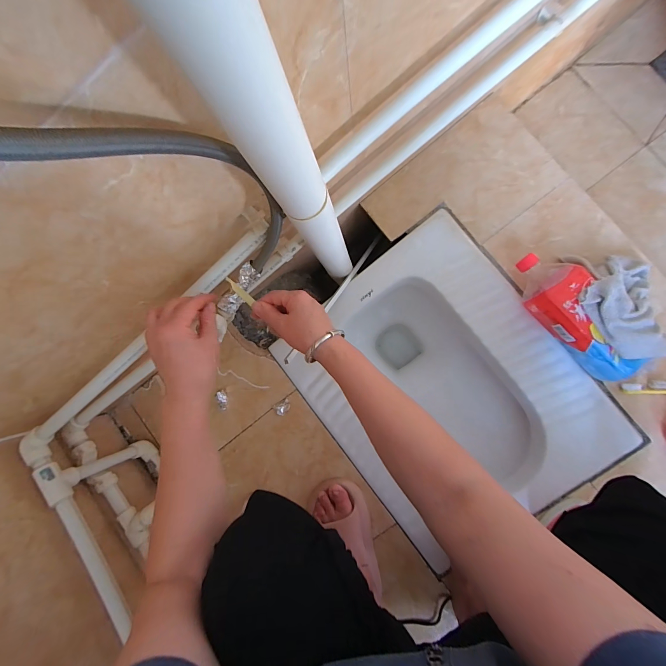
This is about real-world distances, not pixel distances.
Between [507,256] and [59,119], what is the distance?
0.598 metres

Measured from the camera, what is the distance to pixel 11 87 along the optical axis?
16.0 cm

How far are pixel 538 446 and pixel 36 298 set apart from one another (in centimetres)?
72.0

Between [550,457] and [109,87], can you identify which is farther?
[550,457]

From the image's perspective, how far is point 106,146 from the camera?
175 mm

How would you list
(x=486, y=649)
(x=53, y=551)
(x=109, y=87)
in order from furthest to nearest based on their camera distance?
(x=53, y=551) → (x=486, y=649) → (x=109, y=87)

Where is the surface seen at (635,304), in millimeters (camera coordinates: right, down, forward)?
(429, -39, 439)

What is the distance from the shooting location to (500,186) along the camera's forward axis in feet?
1.774

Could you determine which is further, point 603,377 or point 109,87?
point 603,377

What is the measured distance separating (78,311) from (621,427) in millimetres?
796

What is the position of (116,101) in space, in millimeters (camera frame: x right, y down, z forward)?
(-138, -146, 194)

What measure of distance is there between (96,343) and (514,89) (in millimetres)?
857

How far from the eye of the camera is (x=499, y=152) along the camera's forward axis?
55.4 centimetres

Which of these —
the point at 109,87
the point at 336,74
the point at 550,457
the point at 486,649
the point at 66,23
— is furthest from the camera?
the point at 550,457

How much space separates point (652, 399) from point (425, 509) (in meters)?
0.480

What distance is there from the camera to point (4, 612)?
0.347 meters

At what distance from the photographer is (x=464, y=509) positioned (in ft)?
0.835

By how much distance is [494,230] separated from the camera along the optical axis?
54.6 centimetres

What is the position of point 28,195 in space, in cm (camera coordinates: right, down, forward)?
(-20.9, -9.4, 20.7)

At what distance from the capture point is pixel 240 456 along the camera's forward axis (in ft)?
1.930

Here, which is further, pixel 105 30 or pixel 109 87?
pixel 109 87

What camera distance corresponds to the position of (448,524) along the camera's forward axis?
0.263 meters

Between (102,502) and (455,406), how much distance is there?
663mm
